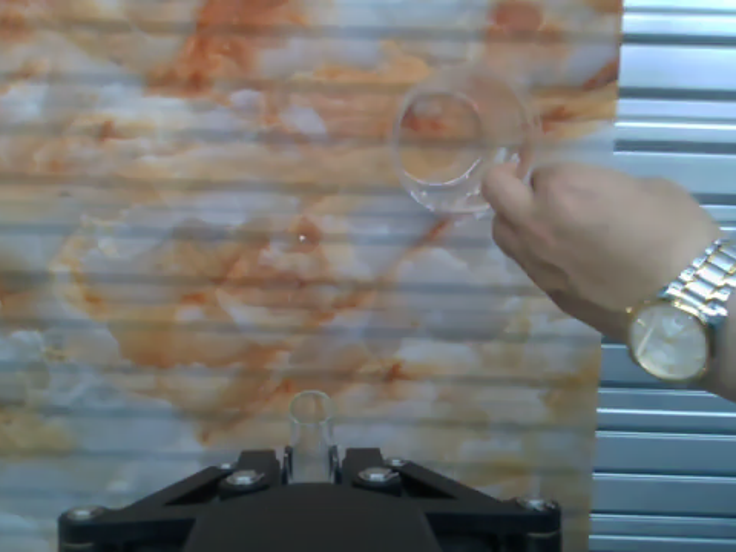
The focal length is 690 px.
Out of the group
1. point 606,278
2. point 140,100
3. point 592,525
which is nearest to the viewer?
point 606,278

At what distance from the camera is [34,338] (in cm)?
57.3

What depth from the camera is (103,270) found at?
0.563m

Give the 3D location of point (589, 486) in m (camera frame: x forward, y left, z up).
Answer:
(0.622, -0.192, -0.183)

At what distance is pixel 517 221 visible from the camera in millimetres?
376

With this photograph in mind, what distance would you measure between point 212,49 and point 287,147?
0.308 feet

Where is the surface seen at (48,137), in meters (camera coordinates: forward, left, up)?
(0.538, 0.254, 0.110)

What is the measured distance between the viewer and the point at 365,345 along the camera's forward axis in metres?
0.587

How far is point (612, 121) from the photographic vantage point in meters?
0.556

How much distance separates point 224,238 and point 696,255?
355mm

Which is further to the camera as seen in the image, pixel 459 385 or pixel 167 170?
pixel 459 385

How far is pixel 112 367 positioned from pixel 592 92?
450 millimetres

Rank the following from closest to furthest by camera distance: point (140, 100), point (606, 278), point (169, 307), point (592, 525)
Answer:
point (606, 278) < point (140, 100) < point (169, 307) < point (592, 525)

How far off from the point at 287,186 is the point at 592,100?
0.247 m

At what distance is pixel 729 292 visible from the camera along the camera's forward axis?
319 mm

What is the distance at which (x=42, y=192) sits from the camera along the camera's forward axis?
0.547m

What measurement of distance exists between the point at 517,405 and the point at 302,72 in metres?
0.329

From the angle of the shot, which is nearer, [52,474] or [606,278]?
[606,278]

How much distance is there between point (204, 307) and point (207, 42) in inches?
8.36

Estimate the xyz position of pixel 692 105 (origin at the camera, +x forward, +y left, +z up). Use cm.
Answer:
(55.8, -25.1, 13.3)

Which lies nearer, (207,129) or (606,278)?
(606,278)

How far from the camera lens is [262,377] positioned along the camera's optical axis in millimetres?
589

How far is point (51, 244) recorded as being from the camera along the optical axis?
556 millimetres
